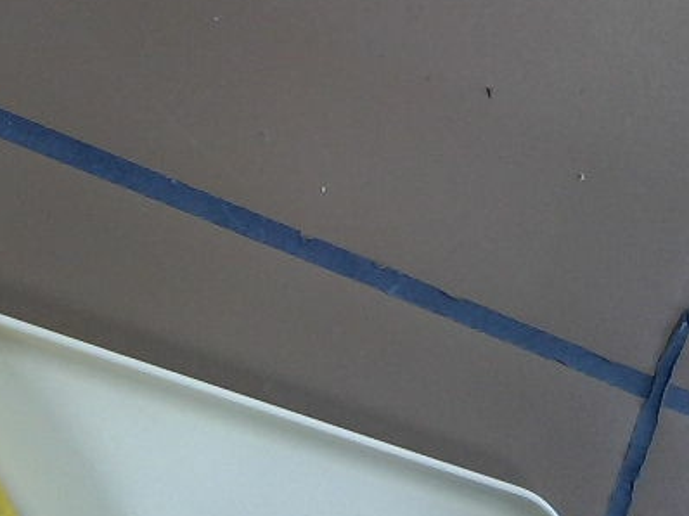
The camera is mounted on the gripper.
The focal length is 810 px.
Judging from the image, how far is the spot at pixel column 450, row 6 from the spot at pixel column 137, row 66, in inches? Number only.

5.0

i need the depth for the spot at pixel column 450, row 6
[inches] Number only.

12.8

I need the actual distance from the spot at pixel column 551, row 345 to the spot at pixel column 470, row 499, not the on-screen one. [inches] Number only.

2.8

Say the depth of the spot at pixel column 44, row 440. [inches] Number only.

11.5

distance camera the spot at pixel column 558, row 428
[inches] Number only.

13.4

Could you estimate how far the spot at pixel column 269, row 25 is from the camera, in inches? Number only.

12.1

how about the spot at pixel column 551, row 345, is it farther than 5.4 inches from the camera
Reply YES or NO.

YES

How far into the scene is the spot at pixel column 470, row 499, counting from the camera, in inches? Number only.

12.9

